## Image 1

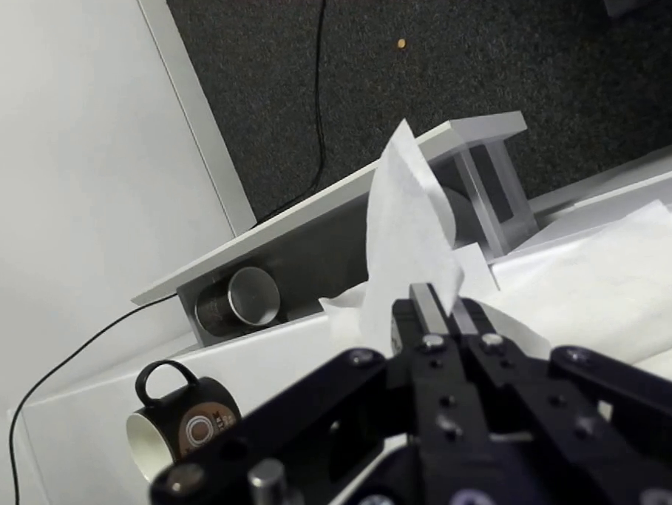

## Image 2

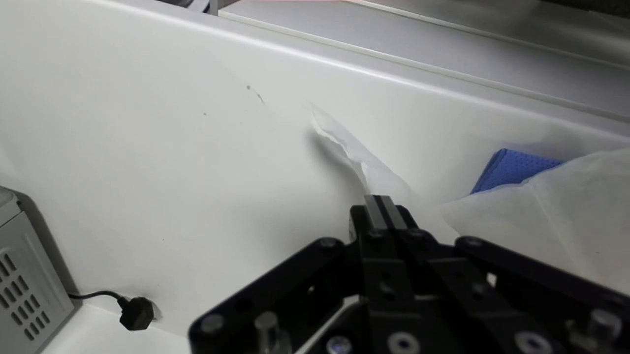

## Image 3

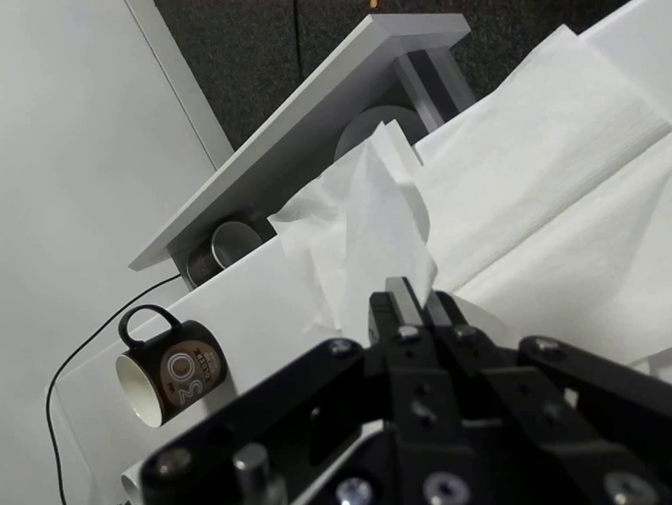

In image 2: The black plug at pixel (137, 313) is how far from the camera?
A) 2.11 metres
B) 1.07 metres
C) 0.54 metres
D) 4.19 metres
C
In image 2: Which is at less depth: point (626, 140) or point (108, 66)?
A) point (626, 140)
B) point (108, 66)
A
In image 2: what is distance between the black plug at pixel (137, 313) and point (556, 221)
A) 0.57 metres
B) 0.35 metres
A
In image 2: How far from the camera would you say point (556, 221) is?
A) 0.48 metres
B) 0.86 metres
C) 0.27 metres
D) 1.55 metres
C
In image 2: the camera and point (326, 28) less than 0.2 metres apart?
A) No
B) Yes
A
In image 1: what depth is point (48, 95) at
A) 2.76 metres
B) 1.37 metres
B
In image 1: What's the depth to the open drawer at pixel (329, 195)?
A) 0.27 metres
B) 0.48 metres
B
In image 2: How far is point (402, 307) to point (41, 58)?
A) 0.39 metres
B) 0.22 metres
A
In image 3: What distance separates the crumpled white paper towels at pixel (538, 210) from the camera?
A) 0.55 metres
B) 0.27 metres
B
